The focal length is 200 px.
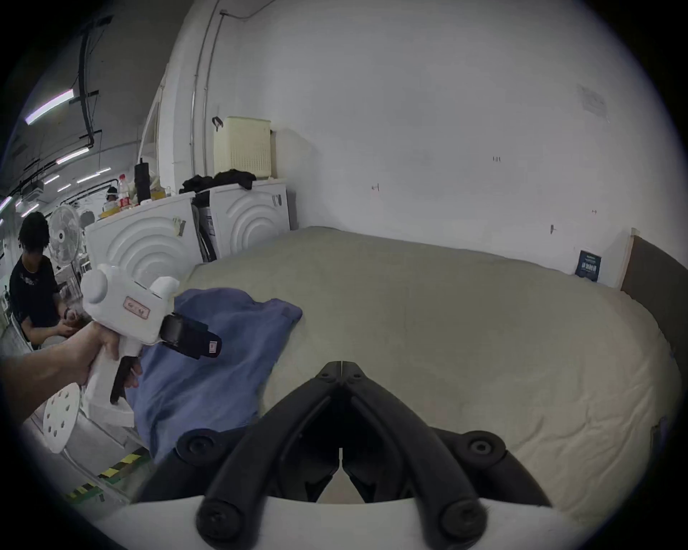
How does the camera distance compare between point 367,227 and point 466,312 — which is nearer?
point 466,312

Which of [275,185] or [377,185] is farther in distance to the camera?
[275,185]

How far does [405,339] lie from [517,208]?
0.914 meters

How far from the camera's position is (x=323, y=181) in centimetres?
124.6

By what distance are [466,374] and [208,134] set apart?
227.4cm

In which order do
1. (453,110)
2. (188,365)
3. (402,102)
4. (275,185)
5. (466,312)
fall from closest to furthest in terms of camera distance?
1. (188,365)
2. (466,312)
3. (453,110)
4. (402,102)
5. (275,185)

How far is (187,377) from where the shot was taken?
26.1 cm

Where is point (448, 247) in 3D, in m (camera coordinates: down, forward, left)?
(-0.135, 0.884, -0.496)

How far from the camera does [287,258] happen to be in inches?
30.83

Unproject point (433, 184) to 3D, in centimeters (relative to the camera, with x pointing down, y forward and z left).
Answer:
(-46.2, 90.8, -45.2)

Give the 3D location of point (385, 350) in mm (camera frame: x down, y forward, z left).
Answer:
(129, 334, -71)

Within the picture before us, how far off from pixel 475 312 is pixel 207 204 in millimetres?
1190

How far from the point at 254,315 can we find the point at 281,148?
1417 millimetres

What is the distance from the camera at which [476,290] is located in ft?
1.643

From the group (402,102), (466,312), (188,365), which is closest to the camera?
(188,365)

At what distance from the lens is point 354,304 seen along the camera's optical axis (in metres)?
0.467

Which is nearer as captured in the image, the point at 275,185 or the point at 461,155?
the point at 461,155

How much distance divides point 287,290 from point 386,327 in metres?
0.289

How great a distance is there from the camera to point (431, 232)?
3.281 feet

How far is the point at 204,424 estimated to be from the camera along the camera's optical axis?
0.637ft

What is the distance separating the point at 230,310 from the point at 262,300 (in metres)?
0.088

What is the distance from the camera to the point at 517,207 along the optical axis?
708 mm

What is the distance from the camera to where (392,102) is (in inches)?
32.39
